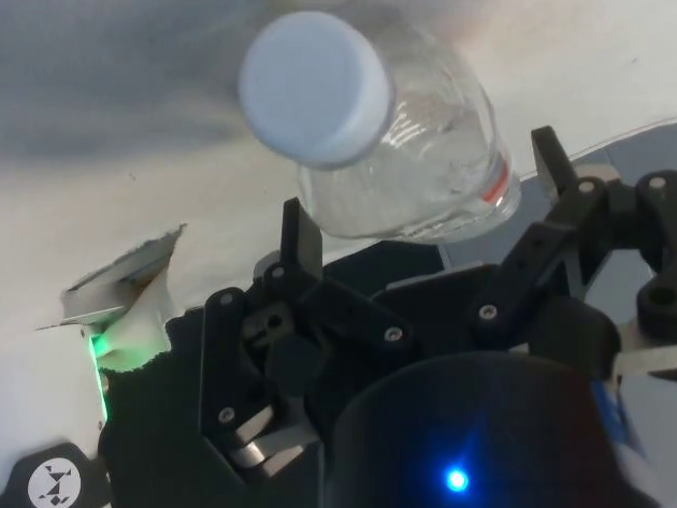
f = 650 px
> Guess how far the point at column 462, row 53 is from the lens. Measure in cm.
24.8 cm
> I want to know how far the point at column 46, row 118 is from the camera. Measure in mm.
188 mm
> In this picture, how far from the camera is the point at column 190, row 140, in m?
0.244 m
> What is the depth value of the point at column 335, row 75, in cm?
13.8 cm
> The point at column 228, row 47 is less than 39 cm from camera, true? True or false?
True
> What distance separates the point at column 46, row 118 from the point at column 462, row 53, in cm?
14.7 cm
